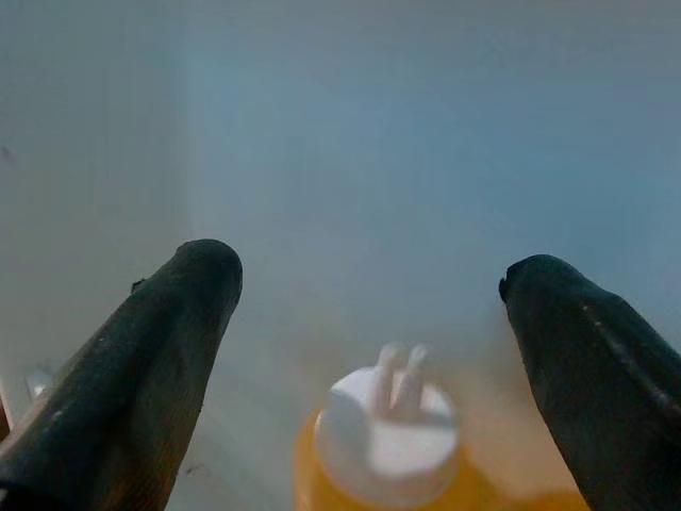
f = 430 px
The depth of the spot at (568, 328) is 0.075 m.
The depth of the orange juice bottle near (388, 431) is 0.106 m.
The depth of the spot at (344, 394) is 0.112 m.
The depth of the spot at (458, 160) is 0.106 m.
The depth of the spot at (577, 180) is 0.094 m.
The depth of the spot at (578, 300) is 0.075 m.
